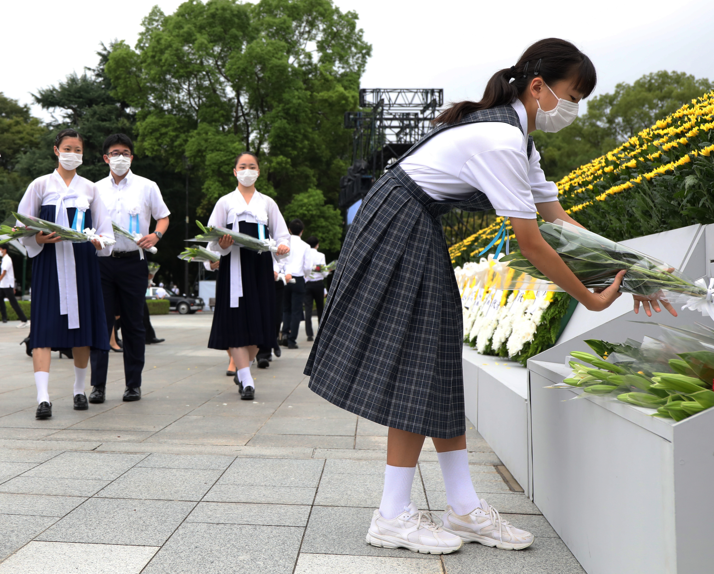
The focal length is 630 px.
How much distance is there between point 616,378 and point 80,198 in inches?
169

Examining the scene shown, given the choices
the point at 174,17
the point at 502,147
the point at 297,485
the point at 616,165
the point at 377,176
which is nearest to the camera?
the point at 502,147

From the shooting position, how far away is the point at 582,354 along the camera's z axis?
84.4 inches

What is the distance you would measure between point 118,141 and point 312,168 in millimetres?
25496

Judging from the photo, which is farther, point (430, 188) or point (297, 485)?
point (297, 485)

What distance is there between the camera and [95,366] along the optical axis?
5.27 m

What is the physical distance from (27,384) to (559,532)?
565cm

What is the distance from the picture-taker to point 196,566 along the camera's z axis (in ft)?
7.09

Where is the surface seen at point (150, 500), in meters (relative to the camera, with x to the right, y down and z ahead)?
(-0.93, 0.96, 2.83)

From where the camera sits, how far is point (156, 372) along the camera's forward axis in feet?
24.2

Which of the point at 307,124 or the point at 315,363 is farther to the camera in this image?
the point at 307,124

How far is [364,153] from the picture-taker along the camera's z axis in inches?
922

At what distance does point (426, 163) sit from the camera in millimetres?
2275

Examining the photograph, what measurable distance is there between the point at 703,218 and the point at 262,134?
25711mm

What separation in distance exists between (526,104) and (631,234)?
6.68 ft

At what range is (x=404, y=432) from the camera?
2359mm

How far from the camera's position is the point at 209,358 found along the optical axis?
29.3 ft

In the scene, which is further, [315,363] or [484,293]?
[484,293]

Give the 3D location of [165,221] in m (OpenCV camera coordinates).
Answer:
(-1.75, -0.59, 5.71)

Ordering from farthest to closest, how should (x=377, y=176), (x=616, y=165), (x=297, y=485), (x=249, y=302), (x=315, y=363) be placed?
1. (x=377, y=176)
2. (x=249, y=302)
3. (x=616, y=165)
4. (x=297, y=485)
5. (x=315, y=363)

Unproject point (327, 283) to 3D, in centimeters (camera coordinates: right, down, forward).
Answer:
(-160, -20, 3388)

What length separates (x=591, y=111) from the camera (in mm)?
35188

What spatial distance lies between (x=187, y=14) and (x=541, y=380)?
95.1 ft
